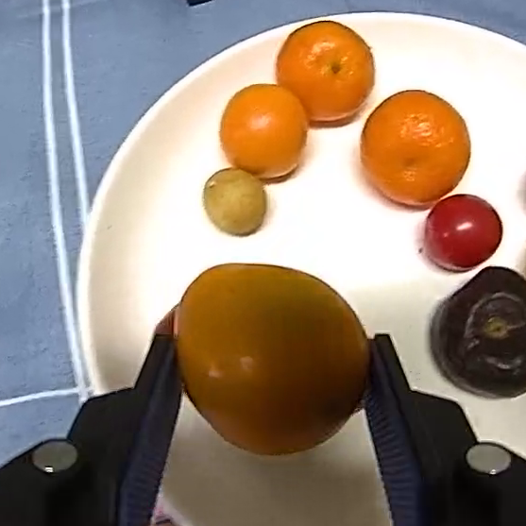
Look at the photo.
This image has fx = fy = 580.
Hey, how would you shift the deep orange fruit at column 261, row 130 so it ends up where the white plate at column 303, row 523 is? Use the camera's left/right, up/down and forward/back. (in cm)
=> 1.5cm right, then 13.7cm down, then 5.6cm back
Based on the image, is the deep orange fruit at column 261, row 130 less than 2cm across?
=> nope
